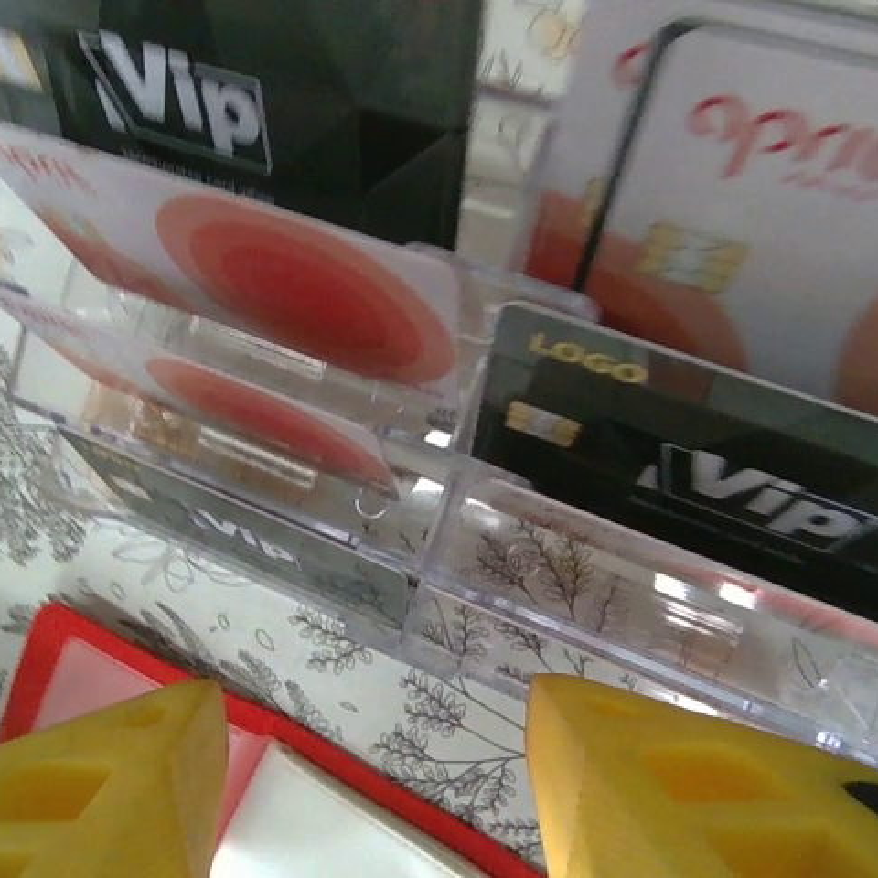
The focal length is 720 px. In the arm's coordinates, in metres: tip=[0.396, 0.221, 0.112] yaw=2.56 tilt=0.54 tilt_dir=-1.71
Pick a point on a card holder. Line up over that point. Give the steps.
Card holder: at (81, 659)
Spot straight below the gripper: (461, 589)
Error right in the picture ≈ -0.109 m
Error up in the picture ≈ -0.021 m
Picture right, in the arm's axes = (cos(yaw), sin(yaw)) = (cos(2.56), sin(2.56)) = (-0.836, 0.549)
Picture up, in the arm's axes = (-sin(yaw), cos(yaw)) = (-0.549, -0.836)
Move = error right × picture right + error up × picture up = -0.109 × (-0.836, 0.549) + (-0.021) × (-0.549, -0.836) = (0.103, -0.042) m
Goal = tip + move = (0.396, 0.221) + (0.103, -0.042) = (0.499, 0.179) m
Distance to move = √(0.103² + (-0.042)²) = 0.111 m
Lined up already (within 0.02 m)? 0.111 ≥ 0.02, so no
